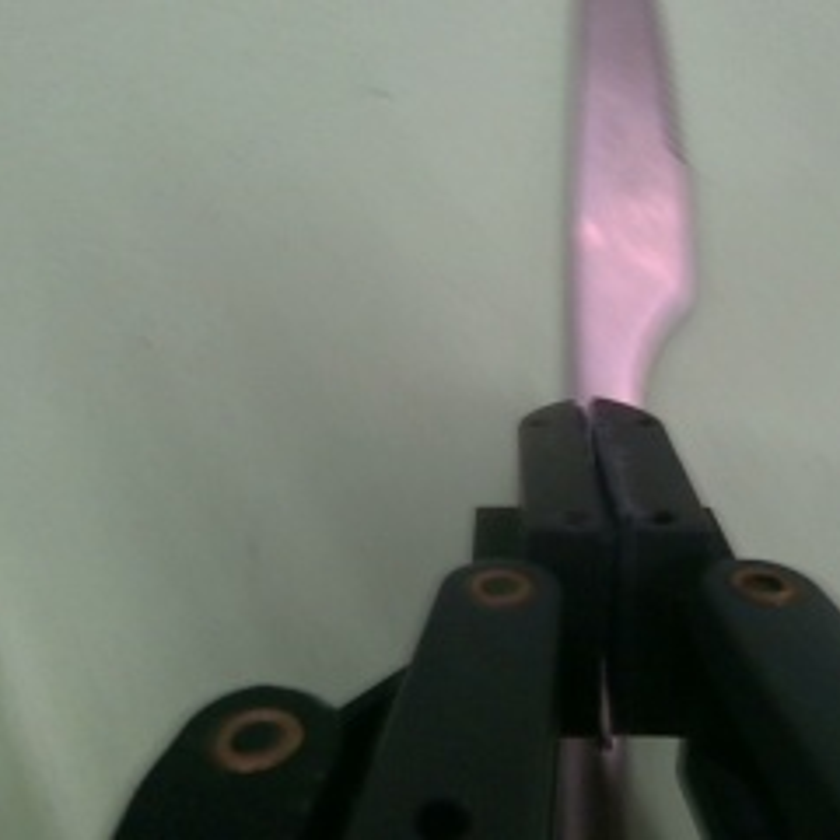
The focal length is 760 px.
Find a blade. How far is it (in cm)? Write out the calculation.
Location: (621, 225)
Edge pixels: (572, 203), (691, 203)
Size in the image = 691 - 572 = 119 px
Physical size ≈ 2.1 cm
Distance = focal length · physical size / size in the image = 760 · 2.1 / 119 = 13.4 cm
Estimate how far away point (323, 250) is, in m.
0.15
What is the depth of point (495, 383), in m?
0.14
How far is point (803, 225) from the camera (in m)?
0.13
